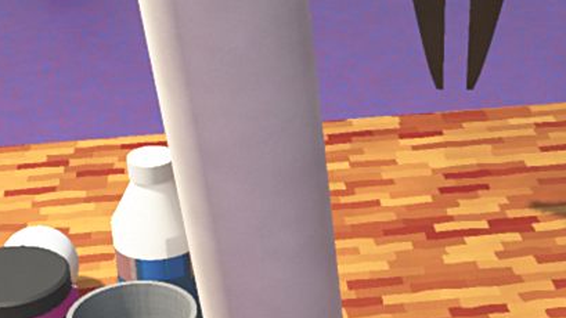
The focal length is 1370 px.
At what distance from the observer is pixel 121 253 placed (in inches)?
34.88

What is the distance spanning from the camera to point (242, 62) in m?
0.43

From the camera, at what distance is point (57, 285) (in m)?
0.81

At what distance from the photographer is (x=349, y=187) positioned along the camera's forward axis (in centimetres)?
115.1
